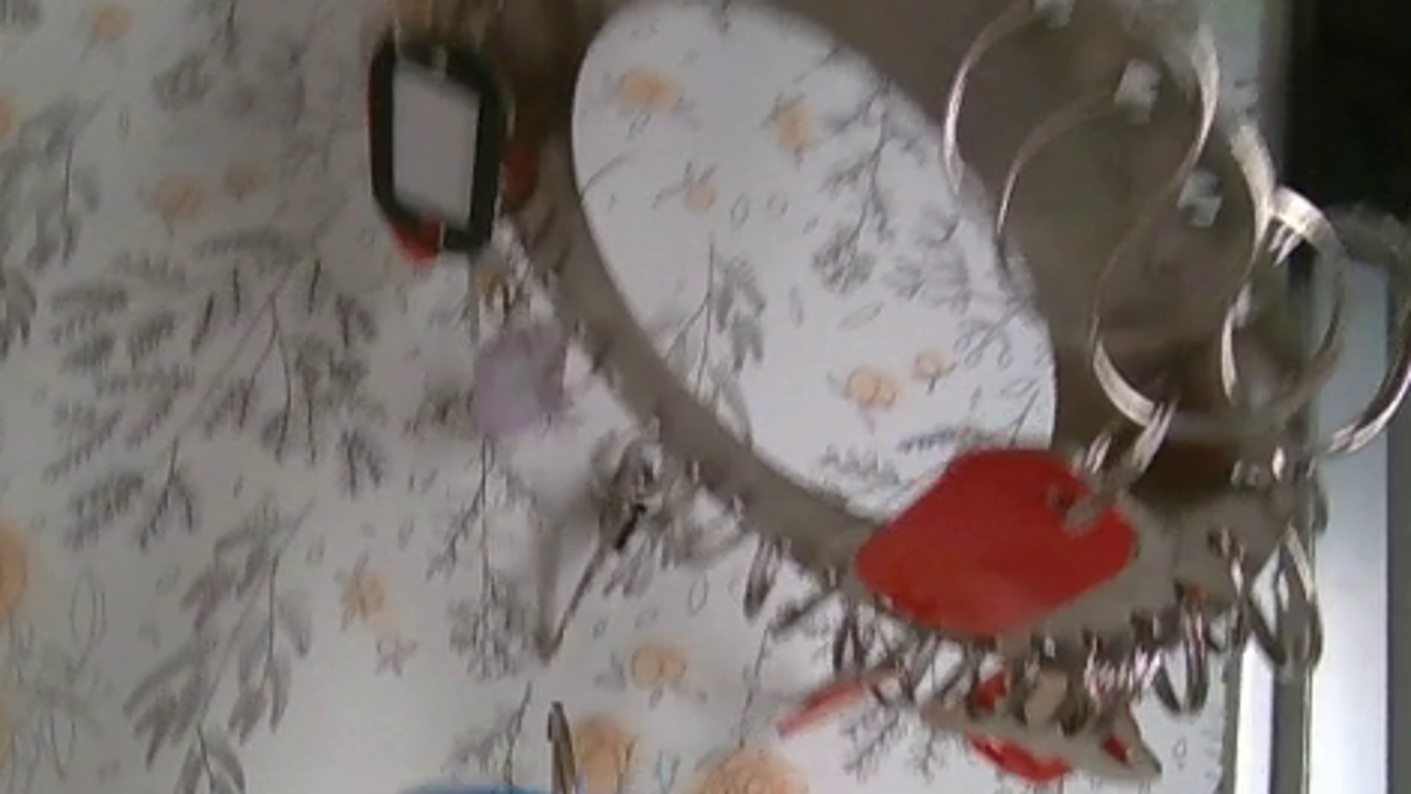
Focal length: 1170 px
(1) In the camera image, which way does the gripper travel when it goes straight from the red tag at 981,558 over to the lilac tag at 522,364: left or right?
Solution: left
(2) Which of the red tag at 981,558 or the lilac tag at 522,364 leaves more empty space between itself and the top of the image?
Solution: the red tag
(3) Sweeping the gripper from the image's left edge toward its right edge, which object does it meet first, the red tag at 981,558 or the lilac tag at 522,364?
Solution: the lilac tag
